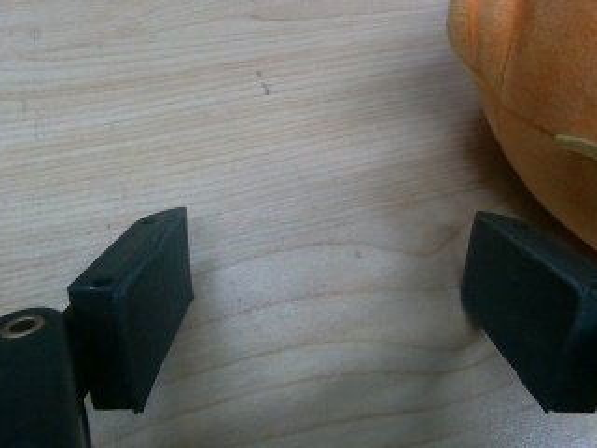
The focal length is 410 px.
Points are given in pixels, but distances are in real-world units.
dist the point at (366,314) to the point at (523,406):
4.0 cm
the orange plush at (584,120) depth estimate:
7.8 cm
the point at (303,178) depth estimate:
12.0 cm
the point at (338,139) depth estimate:
12.8 cm
the point at (241,303) vs the point at (329,94) closest:
the point at (241,303)
camera-to-point at (319,398) distance:
9.2 cm
